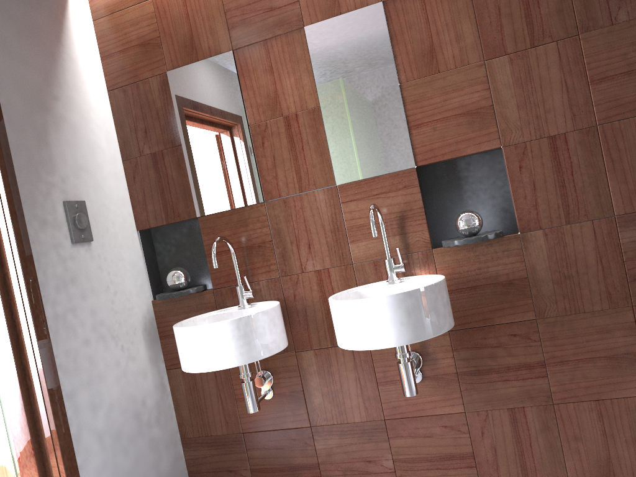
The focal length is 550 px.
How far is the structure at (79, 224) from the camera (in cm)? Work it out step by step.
Opposite edges: (73, 200), (82, 242)
Real size ≈ 16.5 cm
Apparent size = √((82 - 73)² + (242 - 200)²) = 43 px
Distance = focal length × real size / apparent size = 550 × 16.5 / 43 = 211.0 cm
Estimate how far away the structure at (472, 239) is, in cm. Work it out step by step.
Opposite edges: (442, 244), (503, 233)
Real size ≈ 23.0 cm
Apparent size = √((503 - 442)² + (244 - 233)²) = 62 px
Distance = focal length × real size / apparent size = 550 × 23.0 / 62 = 204.0 cm
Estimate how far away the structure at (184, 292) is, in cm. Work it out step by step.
Opposite edges: (155, 298), (206, 287)
Real size ≈ 22.9 cm
Apparent size = √((206 - 155)² + (298 - 287)²) = 52 px
Distance = focal length × real size / apparent size = 550 × 22.9 / 52 = 242.2 cm
